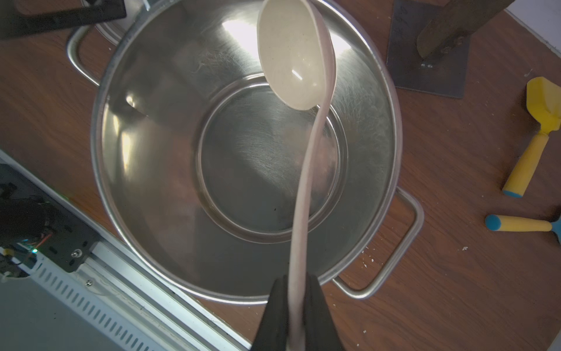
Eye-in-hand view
Measured along the approach axis, the fingertips are short of the pot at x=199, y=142 by 24.8cm.
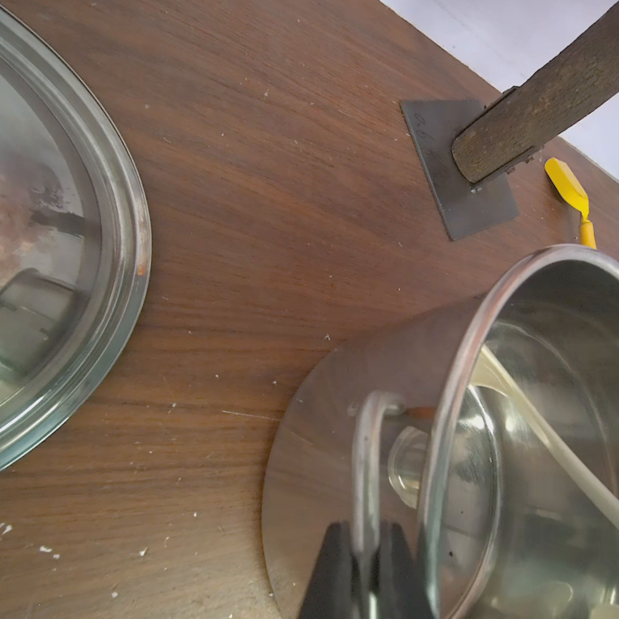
Measured along the approach axis, the fingertips are short of the metal base plate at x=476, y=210 by 36.9cm.
